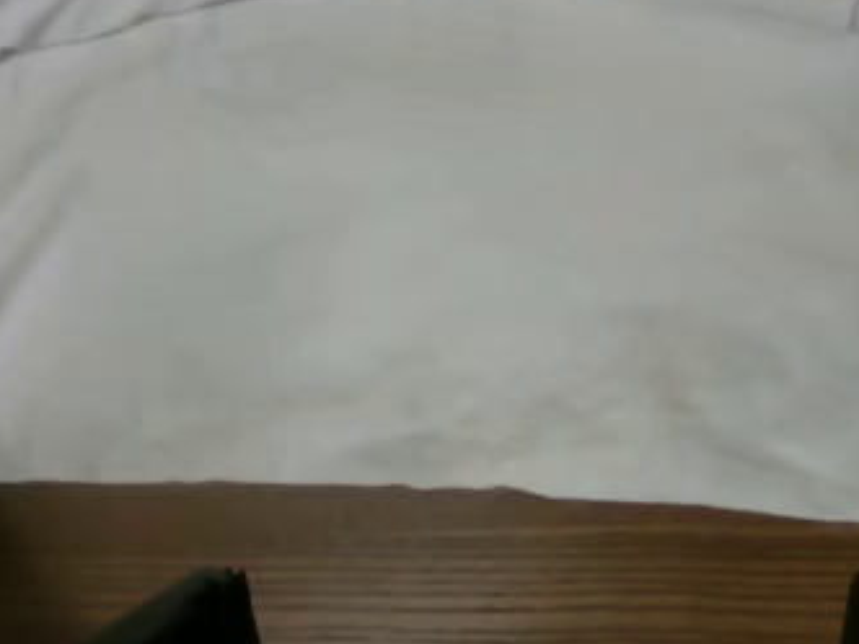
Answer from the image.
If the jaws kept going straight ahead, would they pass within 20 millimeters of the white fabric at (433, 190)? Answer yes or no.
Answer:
No.
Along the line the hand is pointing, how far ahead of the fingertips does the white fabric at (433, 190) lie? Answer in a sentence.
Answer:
Projected onto the approach axis, the distance from the fingertips to the white fabric at (433, 190) comes to 8.6 inches.
